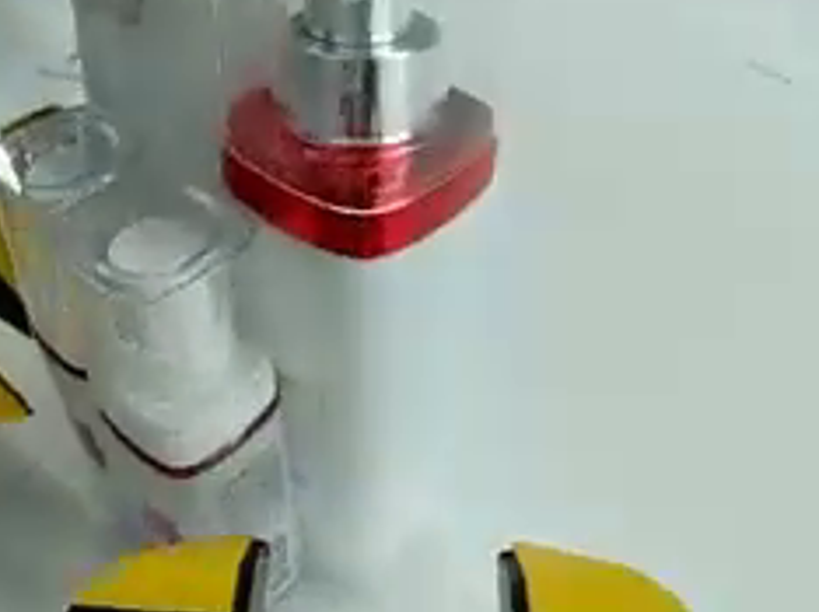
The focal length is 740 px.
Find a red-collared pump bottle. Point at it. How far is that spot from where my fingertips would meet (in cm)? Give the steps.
Where the fingertips would meet: pixel (449, 508), depth ~ 12.8 cm
Red-collared pump bottle: pixel (362, 145), depth ~ 10.8 cm
Ahead = object depth - fingertip depth = 10.8 - 12.8 = -2.0 cm
Right of the fingertips ~ -1.5 cm
Down from the fingertips ~ -6.4 cm
Straight-line distance = sqrt(ahead**2 + right**2 + down**2) = sqrt((-2.0)**2 + (-1.5)**2 + (-6.4)**2) = 6.9 cm
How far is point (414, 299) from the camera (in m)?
0.118
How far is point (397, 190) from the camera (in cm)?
10.7
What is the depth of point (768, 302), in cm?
27.3
